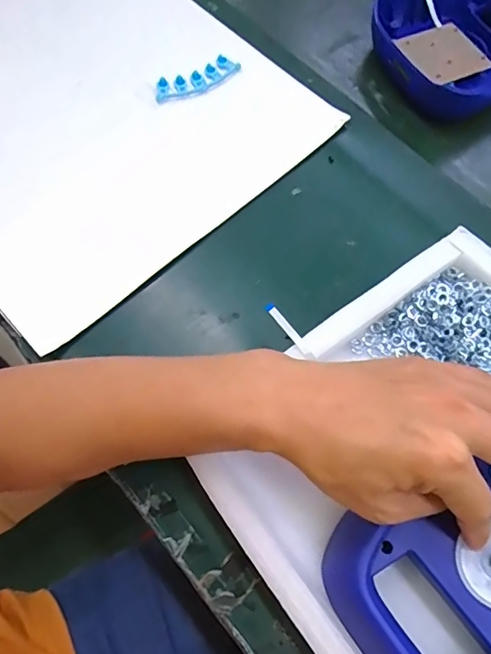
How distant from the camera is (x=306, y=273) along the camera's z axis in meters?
0.43

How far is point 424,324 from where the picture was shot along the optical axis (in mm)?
374

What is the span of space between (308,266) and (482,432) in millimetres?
220

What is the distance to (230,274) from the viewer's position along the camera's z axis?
42.3 cm

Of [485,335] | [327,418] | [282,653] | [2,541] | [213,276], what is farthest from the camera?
[2,541]

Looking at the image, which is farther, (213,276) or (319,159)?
(319,159)

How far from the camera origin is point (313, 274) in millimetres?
428

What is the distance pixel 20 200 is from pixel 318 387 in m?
1.42

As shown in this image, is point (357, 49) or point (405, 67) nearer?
point (405, 67)

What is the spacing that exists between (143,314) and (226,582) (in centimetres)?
22.2

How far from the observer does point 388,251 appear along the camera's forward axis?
1.422ft

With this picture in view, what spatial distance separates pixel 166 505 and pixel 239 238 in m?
0.23

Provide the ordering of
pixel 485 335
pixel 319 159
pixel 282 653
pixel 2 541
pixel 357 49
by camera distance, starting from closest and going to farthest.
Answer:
1. pixel 282 653
2. pixel 485 335
3. pixel 319 159
4. pixel 357 49
5. pixel 2 541

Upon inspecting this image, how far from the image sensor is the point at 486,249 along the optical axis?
1.262 ft

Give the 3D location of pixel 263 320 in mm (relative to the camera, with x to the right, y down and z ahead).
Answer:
(15, -6, 406)

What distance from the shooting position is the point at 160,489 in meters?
0.36

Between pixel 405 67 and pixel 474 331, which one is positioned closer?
pixel 474 331

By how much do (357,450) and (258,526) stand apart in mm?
112

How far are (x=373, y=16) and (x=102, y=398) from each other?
487 mm

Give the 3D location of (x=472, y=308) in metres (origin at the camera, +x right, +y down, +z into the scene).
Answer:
(0.178, -0.015, 0.371)

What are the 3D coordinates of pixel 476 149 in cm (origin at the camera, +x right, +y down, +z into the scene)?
(23.7, -18.2, 48.6)

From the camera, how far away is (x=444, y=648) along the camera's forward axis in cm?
29.0

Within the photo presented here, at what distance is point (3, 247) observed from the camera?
1.48 m
